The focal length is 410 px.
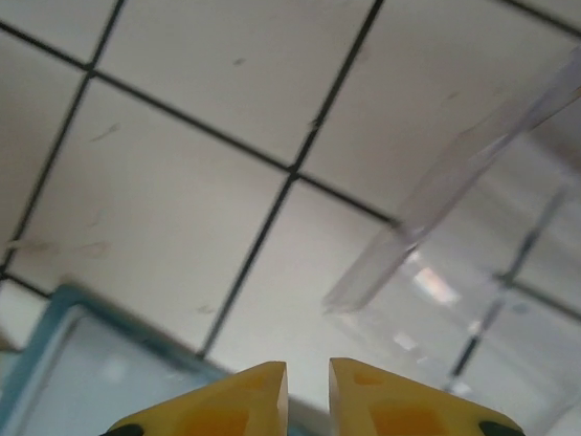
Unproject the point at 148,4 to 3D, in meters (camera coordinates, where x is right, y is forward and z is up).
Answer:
(-0.061, 0.179, 0.091)

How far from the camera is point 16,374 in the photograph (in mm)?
188

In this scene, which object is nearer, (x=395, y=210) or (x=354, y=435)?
(x=354, y=435)

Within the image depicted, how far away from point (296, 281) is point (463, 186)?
0.262 ft

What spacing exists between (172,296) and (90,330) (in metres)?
0.040

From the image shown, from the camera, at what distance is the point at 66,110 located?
7.27 inches

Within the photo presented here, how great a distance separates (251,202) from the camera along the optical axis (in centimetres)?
17.8

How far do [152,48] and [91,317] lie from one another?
0.395 feet

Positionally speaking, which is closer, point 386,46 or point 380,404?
point 380,404

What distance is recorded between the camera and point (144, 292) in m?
0.184

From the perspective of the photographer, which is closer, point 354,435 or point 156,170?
point 354,435

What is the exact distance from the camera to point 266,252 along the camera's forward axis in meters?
0.178

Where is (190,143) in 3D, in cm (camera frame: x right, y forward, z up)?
(-4.3, 18.0, 3.2)

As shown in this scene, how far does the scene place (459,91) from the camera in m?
0.168

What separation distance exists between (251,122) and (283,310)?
8.2cm

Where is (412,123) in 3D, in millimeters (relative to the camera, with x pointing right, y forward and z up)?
(50, 170, 39)

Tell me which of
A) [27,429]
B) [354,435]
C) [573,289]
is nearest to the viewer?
[354,435]

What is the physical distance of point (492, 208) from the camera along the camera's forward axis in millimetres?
168

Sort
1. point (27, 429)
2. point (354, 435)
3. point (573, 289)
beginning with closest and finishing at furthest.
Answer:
point (354, 435)
point (573, 289)
point (27, 429)

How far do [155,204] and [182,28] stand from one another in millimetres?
76

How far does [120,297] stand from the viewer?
0.607 feet

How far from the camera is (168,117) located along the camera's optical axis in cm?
18.0

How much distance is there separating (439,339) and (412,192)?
62 millimetres
